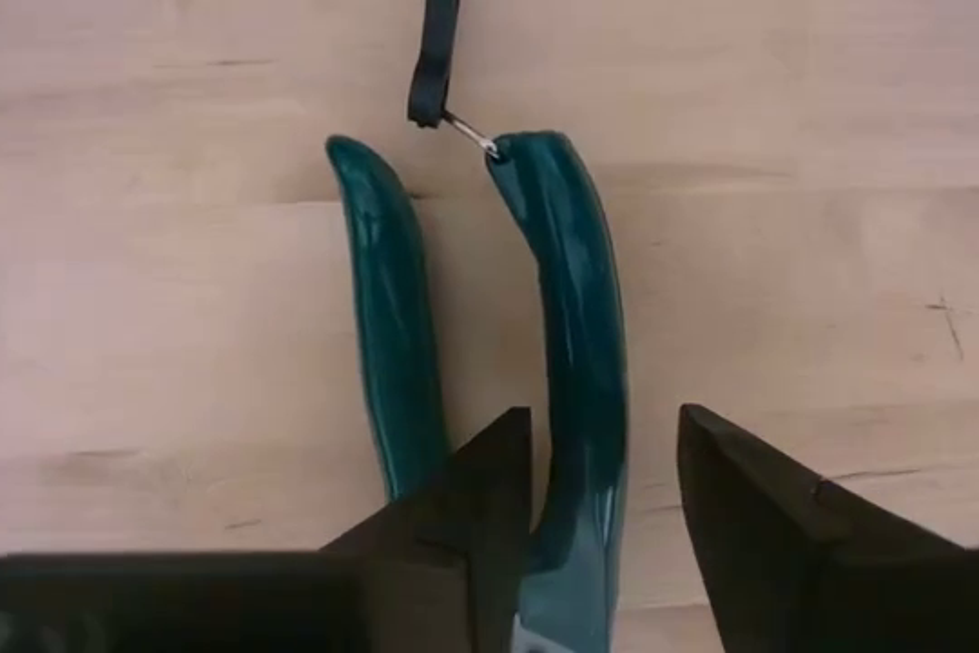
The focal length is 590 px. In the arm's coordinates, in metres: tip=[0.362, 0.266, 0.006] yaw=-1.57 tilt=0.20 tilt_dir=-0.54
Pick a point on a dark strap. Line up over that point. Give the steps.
Dark strap: at (432, 53)
Spot straight below the gripper: (611, 429)
Offset right in the image ≈ -0.031 m
Offset up in the image ≈ 0.067 m
Image right, in the arm's axes = (cos(yaw), sin(yaw)) = (cos(-1.57), sin(-1.57)) = (0.001, -1.000)
Image up, in the arm's axes = (-sin(yaw), cos(yaw)) = (1.000, 0.001)
Move = offset right × image right + offset up × image up = -0.031 × (0.001, -1.000) + 0.067 × (1.000, 0.001) = (0.067, 0.031) m
Goal = tip + move = (0.362, 0.266) + (0.067, 0.031) = (0.429, 0.297) m
Distance to move = √(0.067² + 0.031²) = 0.074 m
Lined up before the move (within 0.02 m)? 0.074 ≥ 0.02, so no
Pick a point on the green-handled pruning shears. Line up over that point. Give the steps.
Green-handled pruning shears: at (577, 272)
Spot straight below the gripper: (611, 429)
Offset right in the image ≈ -0.007 m
Offset up in the image ≈ 0.030 m
Image right, in the arm's axes = (cos(yaw), sin(yaw)) = (cos(-1.57), sin(-1.57)) = (0.001, -1.000)
Image up, in the arm's axes = (-sin(yaw), cos(yaw)) = (1.000, 0.001)
Move = offset right × image right + offset up × image up = -0.007 × (0.001, -1.000) + 0.030 × (1.000, 0.001) = (0.030, 0.007) m
Goal = tip + move = (0.362, 0.266) + (0.030, 0.007) = (0.392, 0.273) m
Distance to move = √(0.030² + 0.007²) = 0.031 m
Lined up before the move (within 0.02 m)? 0.031 ≥ 0.02, so no
